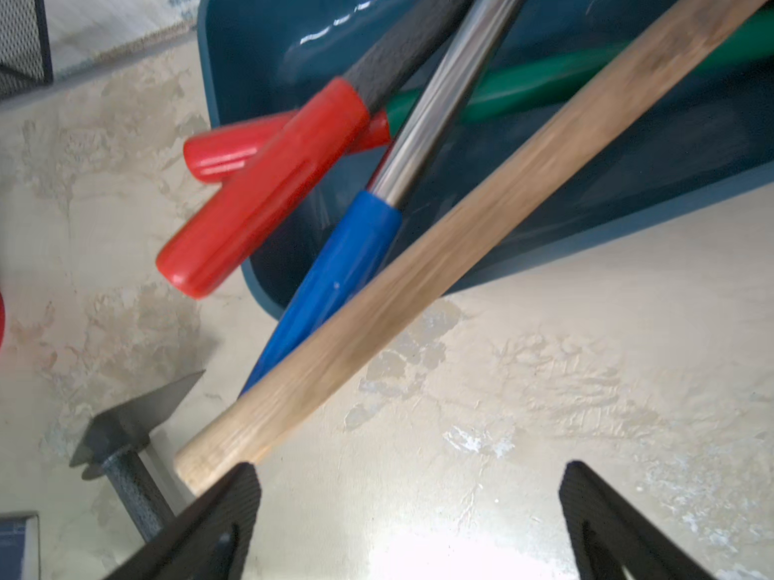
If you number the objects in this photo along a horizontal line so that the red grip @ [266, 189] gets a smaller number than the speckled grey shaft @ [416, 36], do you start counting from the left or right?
left

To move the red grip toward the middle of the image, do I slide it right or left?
right

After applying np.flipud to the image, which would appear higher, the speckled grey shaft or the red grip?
the red grip

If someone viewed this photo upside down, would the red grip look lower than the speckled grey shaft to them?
no

